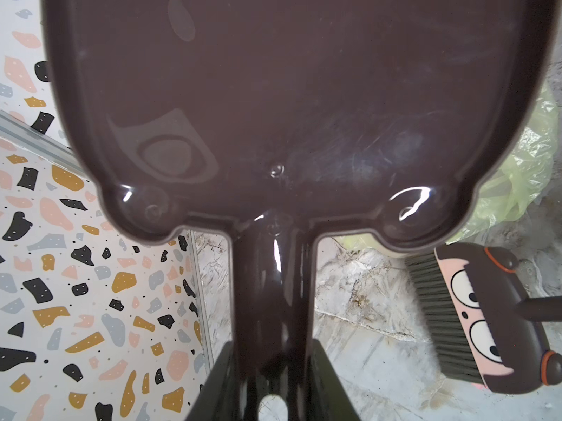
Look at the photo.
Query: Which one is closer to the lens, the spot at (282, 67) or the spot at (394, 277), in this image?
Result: The spot at (282, 67)
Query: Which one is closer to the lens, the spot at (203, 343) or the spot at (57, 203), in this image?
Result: The spot at (57, 203)
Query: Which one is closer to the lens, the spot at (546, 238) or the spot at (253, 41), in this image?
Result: The spot at (253, 41)
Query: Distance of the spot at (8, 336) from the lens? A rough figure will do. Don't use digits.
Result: Thirty-one centimetres
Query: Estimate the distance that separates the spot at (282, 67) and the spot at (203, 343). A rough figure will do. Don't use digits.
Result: Sixty-five centimetres
